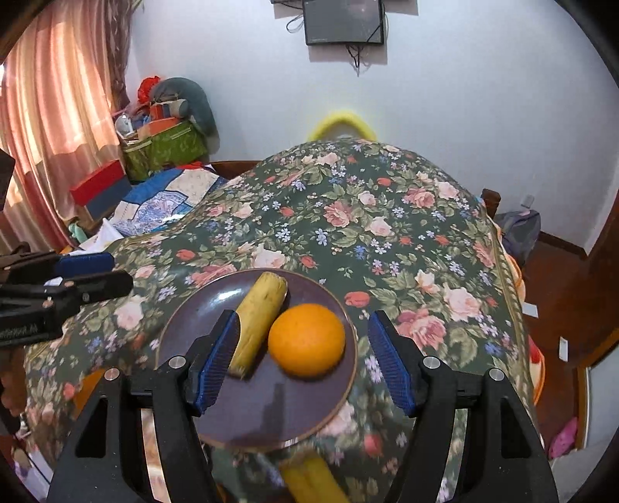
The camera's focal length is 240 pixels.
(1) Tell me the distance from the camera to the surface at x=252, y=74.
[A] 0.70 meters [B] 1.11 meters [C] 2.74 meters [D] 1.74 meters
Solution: [B] 1.11 meters
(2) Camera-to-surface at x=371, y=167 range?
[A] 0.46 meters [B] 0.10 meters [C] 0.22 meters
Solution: [A] 0.46 meters
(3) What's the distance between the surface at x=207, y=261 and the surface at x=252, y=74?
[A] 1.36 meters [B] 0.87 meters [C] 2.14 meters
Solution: [A] 1.36 meters
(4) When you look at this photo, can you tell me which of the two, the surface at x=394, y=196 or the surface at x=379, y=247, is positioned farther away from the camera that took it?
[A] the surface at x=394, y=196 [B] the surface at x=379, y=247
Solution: [A] the surface at x=394, y=196
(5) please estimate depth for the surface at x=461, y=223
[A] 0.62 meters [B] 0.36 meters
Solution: [B] 0.36 meters
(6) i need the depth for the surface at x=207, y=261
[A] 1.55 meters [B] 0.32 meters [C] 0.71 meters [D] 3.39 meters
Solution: [B] 0.32 meters
